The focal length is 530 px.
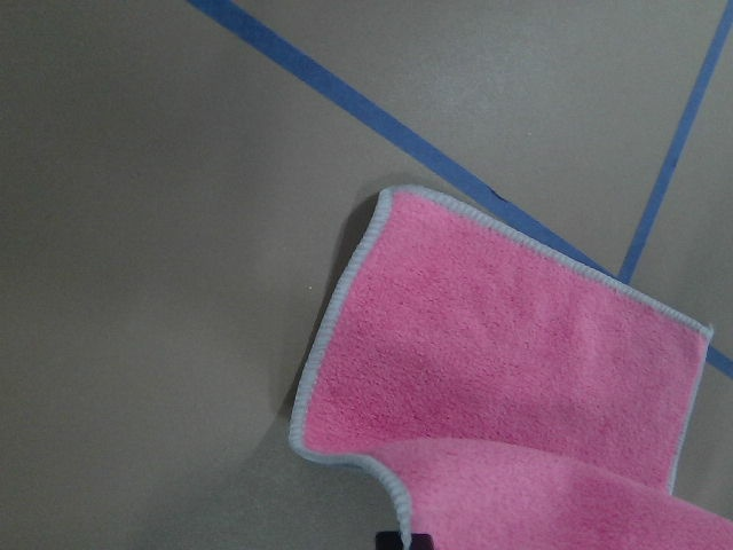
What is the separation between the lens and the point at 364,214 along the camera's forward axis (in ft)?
0.766

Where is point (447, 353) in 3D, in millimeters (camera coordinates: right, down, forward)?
(38, 36, 253)

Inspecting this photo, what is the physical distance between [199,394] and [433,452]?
10.2 centimetres

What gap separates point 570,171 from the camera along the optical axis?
0.906ft

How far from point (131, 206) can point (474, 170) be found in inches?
6.00

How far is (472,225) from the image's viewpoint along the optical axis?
0.817ft

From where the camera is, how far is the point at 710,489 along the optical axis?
34.6 centimetres

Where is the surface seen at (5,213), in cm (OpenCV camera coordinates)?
(-12.3, -2.2, 18.0)

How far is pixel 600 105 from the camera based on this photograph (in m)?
0.281

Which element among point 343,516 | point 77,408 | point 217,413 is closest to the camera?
point 77,408

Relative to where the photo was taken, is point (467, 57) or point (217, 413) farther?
point (467, 57)

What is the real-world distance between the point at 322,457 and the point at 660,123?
0.843ft

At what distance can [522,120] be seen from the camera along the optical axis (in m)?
0.262

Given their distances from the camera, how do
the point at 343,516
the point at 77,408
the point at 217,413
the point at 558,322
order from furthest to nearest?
the point at 558,322
the point at 343,516
the point at 217,413
the point at 77,408

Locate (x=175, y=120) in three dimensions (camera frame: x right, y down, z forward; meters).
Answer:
(-0.071, -0.059, 0.199)

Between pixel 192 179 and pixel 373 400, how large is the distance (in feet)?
0.400

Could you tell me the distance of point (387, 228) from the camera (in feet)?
0.734

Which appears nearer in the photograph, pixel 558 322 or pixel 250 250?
pixel 250 250

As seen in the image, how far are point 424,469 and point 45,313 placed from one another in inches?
6.05

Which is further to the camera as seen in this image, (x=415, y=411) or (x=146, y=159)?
(x=415, y=411)

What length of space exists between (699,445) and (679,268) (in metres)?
0.117

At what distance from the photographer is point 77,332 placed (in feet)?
0.628

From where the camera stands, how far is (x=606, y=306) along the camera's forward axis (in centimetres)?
28.9
